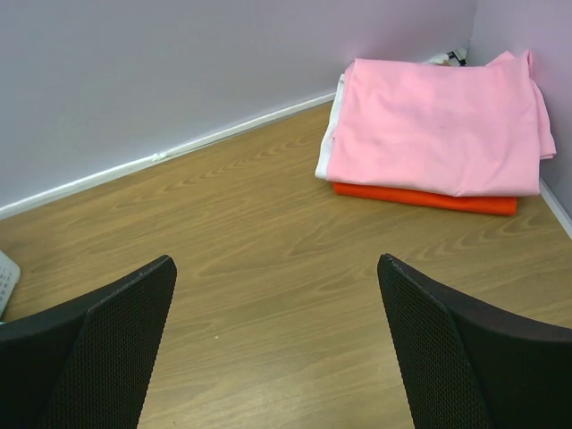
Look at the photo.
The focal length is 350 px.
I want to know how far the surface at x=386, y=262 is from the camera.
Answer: 5in
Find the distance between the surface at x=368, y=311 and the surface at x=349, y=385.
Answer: 3in
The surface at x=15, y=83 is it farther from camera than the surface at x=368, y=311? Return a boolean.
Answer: true
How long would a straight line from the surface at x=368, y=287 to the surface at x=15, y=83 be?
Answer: 22in
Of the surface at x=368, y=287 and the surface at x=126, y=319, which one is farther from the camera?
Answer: the surface at x=368, y=287
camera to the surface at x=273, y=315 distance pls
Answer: 17in
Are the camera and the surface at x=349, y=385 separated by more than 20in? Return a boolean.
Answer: false
